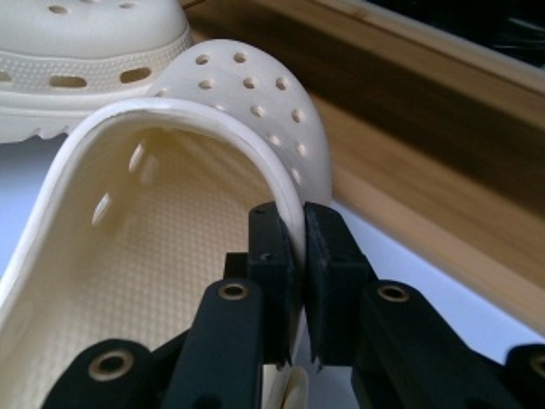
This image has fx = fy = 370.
How far off is the point at (235, 302) from whoever took this picture? [centimeters]
6.8 centimeters
is the point at (286, 135) nearer to camera compared to the point at (528, 290)
(Y/N)
Y
From the camera, how far is the point at (159, 280)? [centimeters]
17.8 centimeters
Calculate the distance from the point at (196, 227) to the point at (159, 280). [centimeters]
3.4 centimeters
please estimate depth for the point at (516, 234)
[centimeters]
22.9 centimeters
